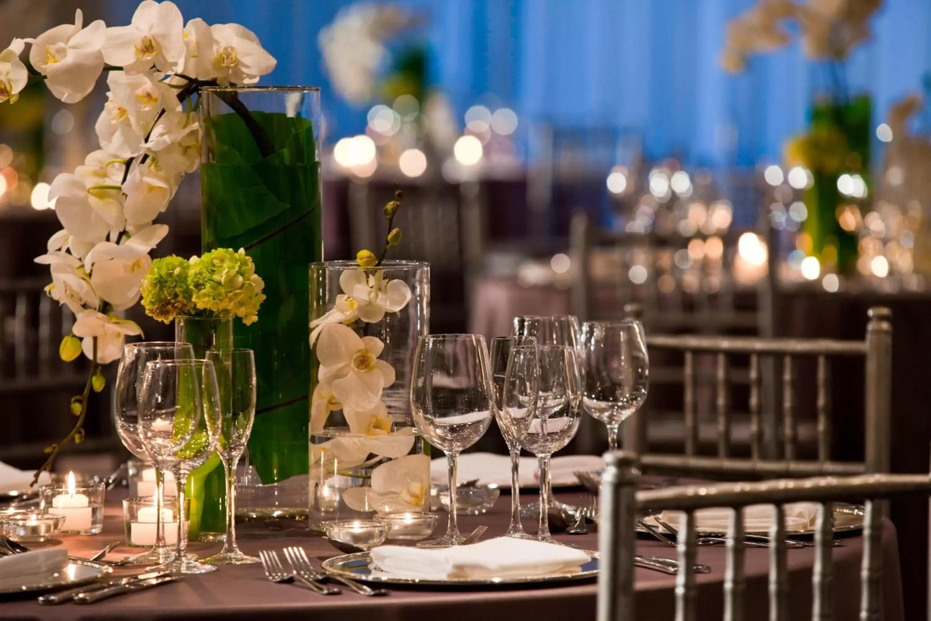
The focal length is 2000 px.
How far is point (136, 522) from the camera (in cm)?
230.8
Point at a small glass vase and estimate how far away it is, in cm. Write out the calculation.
Pixel: (370, 439)
Edge pixels: (362, 518), (379, 266)
Apparent size = √((379 − 362)² + (518 − 266)²) = 253 px
Physical size ≈ 29.9 cm
Depth = focal length × physical size / apparent size = 2000 × 29.9 / 253 = 236.4 cm
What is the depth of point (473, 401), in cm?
221.3
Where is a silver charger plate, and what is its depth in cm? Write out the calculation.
Pixel: (374, 576)
Edge pixels: (324, 571), (594, 576)
Apparent size = √((594 − 324)² + (576 − 571)²) = 270 px
Physical size ≈ 28.8 cm
Depth = focal length × physical size / apparent size = 2000 × 28.8 / 270 = 213.3 cm
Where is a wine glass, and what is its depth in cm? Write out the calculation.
Pixel: (130, 422)
Edge pixels: (140, 343), (149, 561)
Apparent size = √((149 − 140)² + (561 − 343)²) = 218 px
Physical size ≈ 23.5 cm
Depth = focal length × physical size / apparent size = 2000 × 23.5 / 218 = 215.6 cm
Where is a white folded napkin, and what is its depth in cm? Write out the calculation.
Pixel: (479, 559)
Edge pixels: (373, 561), (587, 558)
Apparent size = √((587 − 373)² + (561 − 558)²) = 214 px
Physical size ≈ 22.5 cm
Depth = focal length × physical size / apparent size = 2000 × 22.5 / 214 = 210.3 cm
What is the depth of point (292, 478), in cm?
248.5
